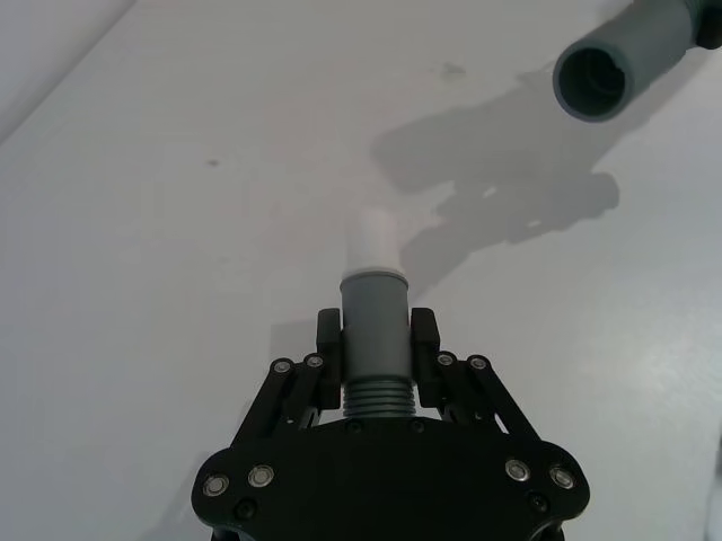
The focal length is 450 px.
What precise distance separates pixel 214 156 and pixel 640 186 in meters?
0.30

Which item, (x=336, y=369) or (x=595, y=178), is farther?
(x=595, y=178)

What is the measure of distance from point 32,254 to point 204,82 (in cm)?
18.3

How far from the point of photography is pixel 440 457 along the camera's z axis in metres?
0.10

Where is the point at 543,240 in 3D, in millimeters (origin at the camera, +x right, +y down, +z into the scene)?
(117, -20, 282)

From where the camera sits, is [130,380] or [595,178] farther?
[595,178]

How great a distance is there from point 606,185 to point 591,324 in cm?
10.7

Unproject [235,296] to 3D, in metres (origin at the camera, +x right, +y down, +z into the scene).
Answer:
(-0.074, 0.015, 0.264)

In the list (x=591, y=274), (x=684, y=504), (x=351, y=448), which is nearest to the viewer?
(x=351, y=448)

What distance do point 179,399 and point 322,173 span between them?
0.17m

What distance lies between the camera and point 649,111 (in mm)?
337

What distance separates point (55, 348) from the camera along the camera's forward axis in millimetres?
246

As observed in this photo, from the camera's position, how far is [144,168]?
12.25 inches

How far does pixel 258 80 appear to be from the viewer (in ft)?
1.18

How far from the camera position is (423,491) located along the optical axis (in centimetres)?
9.2

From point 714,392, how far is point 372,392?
209 millimetres

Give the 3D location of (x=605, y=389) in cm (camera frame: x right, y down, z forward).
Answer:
(13.2, 6.3, 23.8)

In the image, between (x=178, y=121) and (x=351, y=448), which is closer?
(x=351, y=448)

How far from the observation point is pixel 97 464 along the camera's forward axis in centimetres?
21.7

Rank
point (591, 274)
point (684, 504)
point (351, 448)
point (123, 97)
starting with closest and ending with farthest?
point (351, 448) → point (684, 504) → point (591, 274) → point (123, 97)

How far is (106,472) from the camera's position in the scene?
216mm

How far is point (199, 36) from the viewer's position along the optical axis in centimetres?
38.5

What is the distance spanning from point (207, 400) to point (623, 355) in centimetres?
23.0
